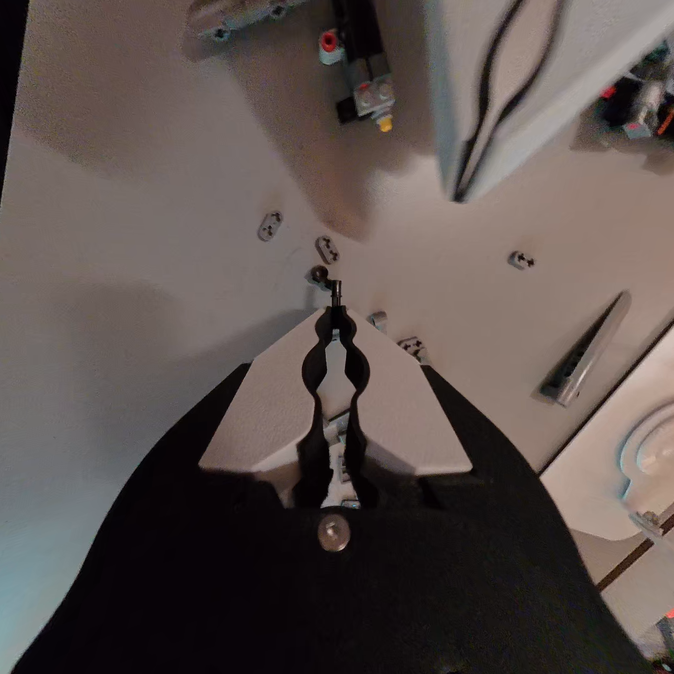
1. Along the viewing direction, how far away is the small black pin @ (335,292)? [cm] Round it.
It's 15 cm away.
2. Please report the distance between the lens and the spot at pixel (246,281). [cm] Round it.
I'd say 15 cm.
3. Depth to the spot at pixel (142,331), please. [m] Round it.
Looks like 0.16 m.
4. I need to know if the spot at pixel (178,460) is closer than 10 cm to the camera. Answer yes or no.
Yes.
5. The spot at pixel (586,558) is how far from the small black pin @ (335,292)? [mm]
Looks like 398 mm.
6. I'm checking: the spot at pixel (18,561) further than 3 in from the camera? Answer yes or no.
Yes.
